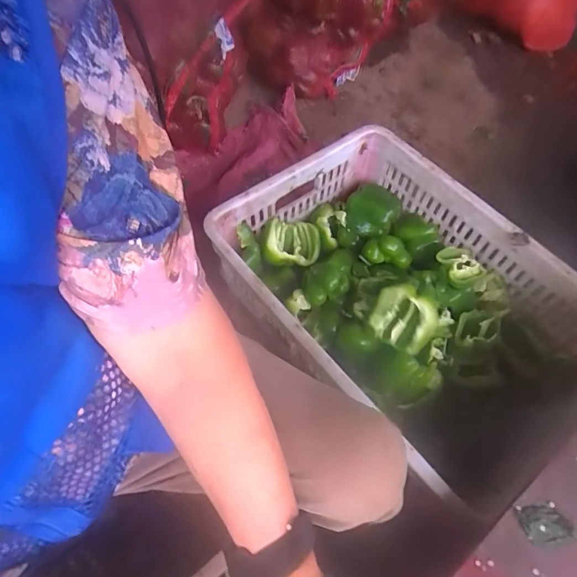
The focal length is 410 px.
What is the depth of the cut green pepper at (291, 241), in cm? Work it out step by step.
Opposite edges: (261, 242), (321, 242)
True size ~ 10.1 cm
Apparent size = 321 - 261 = 60 px
Distance = focal length * true size / apparent size = 410 * 10.1 / 60 = 69.0 cm
